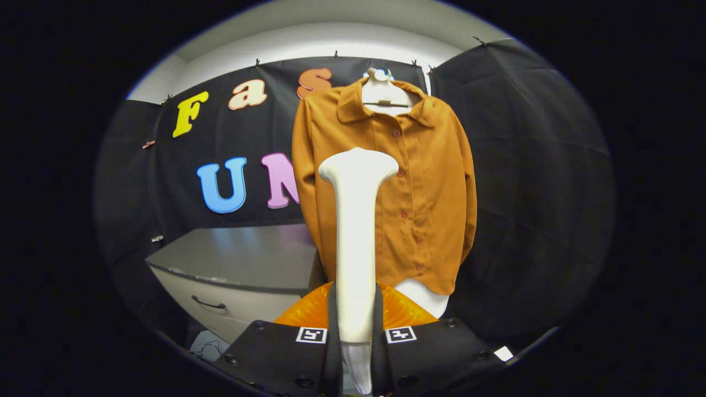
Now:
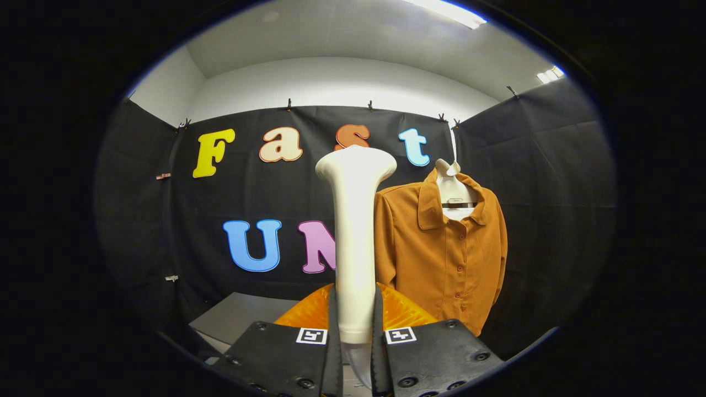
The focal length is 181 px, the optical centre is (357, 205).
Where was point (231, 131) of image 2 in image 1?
[205, 93]
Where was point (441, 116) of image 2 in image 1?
[414, 62]
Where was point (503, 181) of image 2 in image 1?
[479, 115]
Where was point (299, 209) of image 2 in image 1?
[263, 145]
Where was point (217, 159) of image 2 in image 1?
[193, 117]
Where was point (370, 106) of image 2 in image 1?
[336, 54]
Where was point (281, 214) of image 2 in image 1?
[246, 151]
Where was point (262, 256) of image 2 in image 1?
[230, 194]
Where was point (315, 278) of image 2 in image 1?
[281, 213]
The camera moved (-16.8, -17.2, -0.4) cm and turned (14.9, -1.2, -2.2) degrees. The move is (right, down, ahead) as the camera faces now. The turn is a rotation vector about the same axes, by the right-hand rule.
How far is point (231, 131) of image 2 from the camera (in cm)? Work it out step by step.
Same point in image 1: (205, 93)
Lens distortion: too large to triangulate
Depth by eye ~ 76.4 cm
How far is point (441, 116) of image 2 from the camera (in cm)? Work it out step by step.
Same point in image 1: (414, 62)
Lens distortion: too large to triangulate
Depth by eye ~ 119.4 cm
